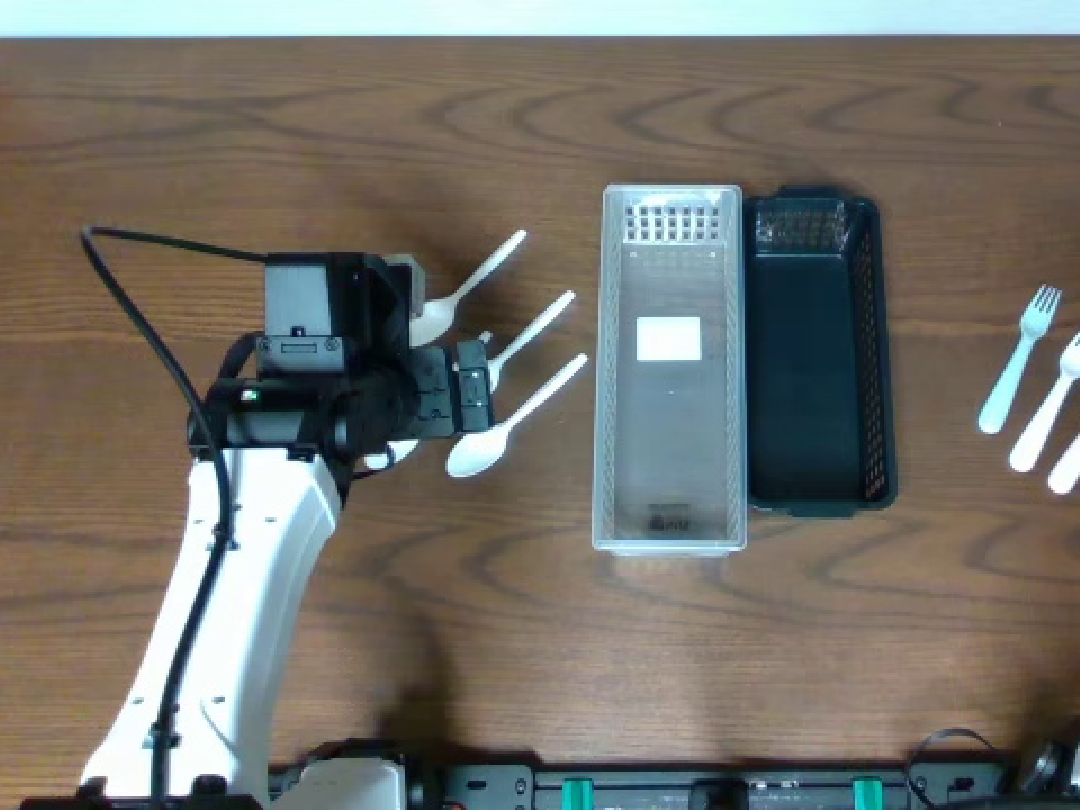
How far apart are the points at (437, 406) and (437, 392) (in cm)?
0.9
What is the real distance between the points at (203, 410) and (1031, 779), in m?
0.585
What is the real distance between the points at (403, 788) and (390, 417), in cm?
24.6
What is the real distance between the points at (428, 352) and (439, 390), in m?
0.027
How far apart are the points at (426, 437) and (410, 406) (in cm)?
3.0
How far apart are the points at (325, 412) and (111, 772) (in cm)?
19.6
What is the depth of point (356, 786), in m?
0.632
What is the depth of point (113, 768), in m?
0.412
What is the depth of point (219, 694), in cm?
43.5
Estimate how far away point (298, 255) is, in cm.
58.9
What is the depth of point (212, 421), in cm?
53.4
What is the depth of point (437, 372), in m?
0.711
